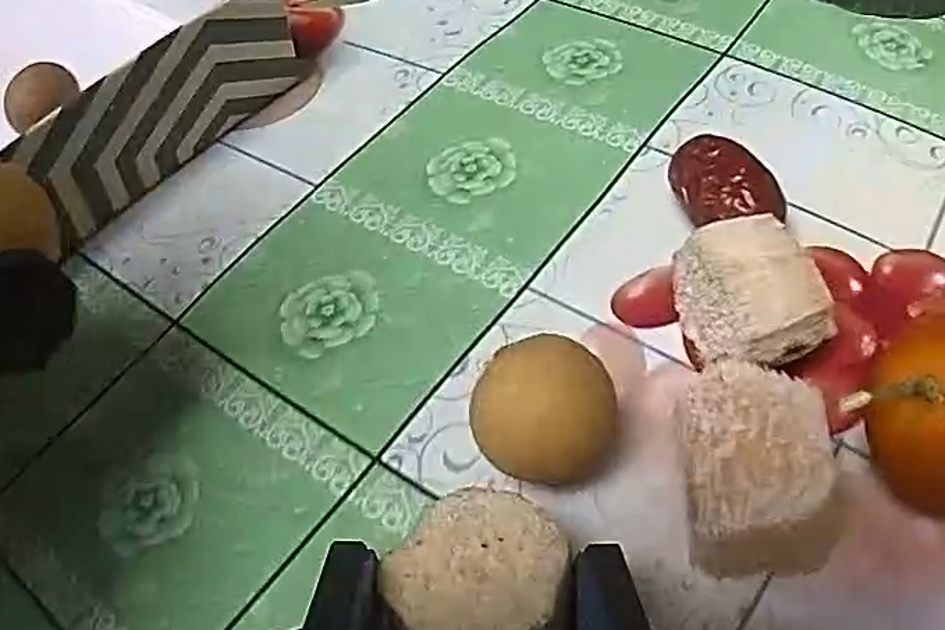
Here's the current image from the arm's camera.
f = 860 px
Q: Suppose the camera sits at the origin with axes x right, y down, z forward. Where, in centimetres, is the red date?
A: (5.0, -3.3, 15.8)
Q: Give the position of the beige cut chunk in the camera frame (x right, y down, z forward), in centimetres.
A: (0.0, 3.3, 11.0)
